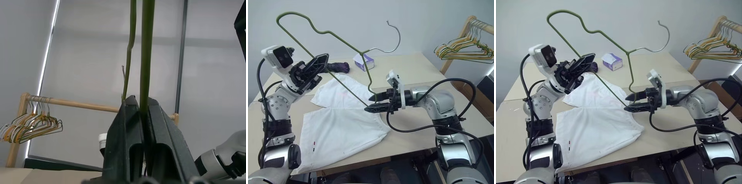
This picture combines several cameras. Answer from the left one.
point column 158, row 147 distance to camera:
62 millimetres
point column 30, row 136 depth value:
631 millimetres
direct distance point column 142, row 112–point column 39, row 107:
764 millimetres
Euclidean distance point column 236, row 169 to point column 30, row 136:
698 millimetres
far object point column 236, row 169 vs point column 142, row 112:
point column 236, row 169
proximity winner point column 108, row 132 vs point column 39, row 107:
point column 108, row 132
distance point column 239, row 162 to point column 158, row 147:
327 millimetres
